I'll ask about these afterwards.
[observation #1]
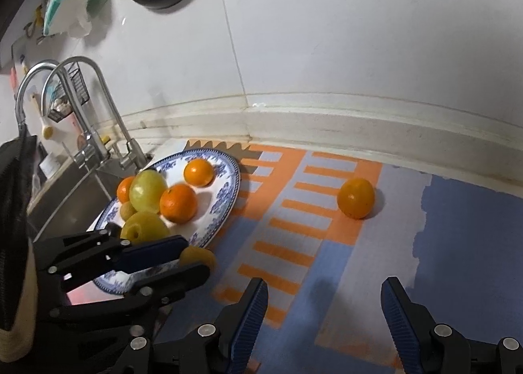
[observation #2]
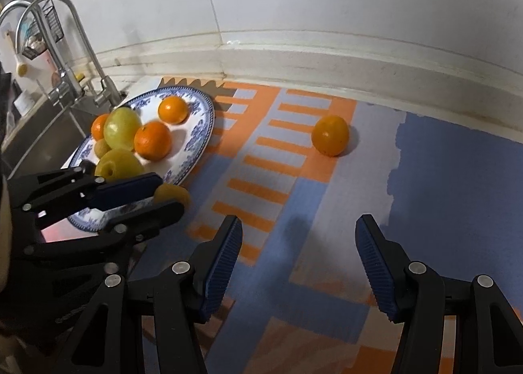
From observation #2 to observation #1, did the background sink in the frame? Yes.
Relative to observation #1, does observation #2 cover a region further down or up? Down.
